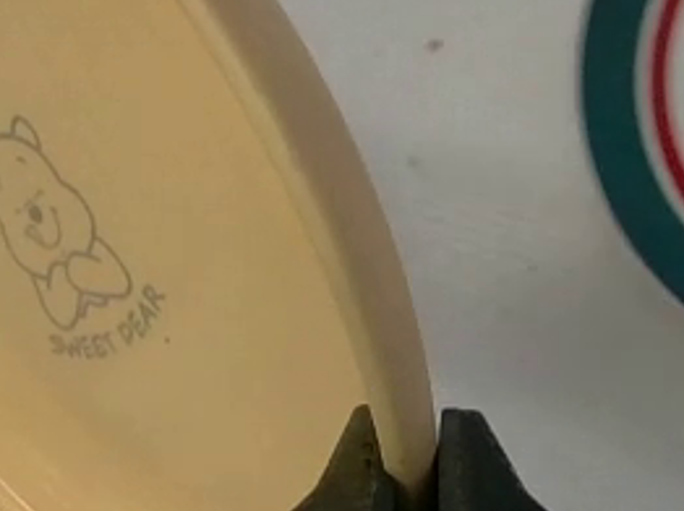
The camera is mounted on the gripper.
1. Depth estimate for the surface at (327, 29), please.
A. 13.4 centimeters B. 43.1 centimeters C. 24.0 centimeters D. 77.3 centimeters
B
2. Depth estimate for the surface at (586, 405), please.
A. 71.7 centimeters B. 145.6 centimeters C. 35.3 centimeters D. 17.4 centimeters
C
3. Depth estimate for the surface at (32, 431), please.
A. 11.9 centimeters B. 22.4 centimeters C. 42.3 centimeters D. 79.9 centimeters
B
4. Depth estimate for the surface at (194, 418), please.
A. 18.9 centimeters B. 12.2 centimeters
A
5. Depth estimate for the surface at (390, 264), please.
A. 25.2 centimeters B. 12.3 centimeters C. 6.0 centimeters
B
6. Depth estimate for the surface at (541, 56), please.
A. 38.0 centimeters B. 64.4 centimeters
A
